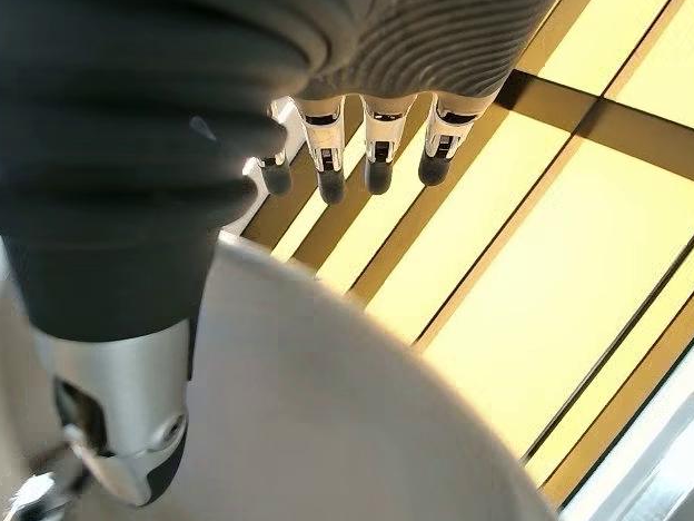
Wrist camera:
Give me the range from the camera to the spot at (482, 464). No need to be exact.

approximately 11 cm

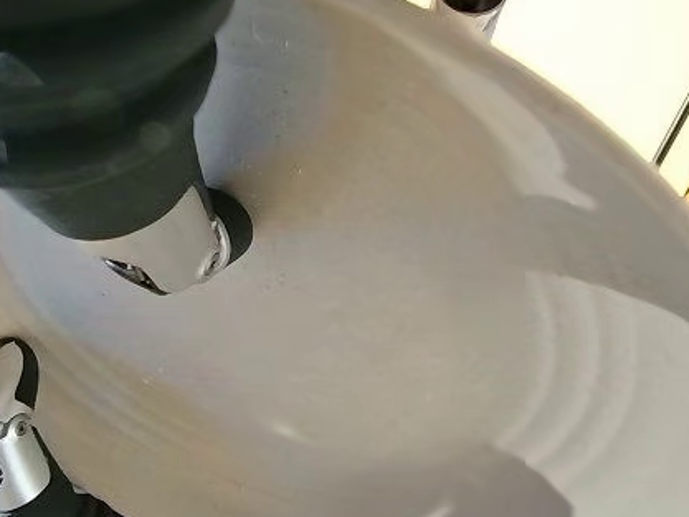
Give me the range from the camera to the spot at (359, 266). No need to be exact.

approximately 14 cm

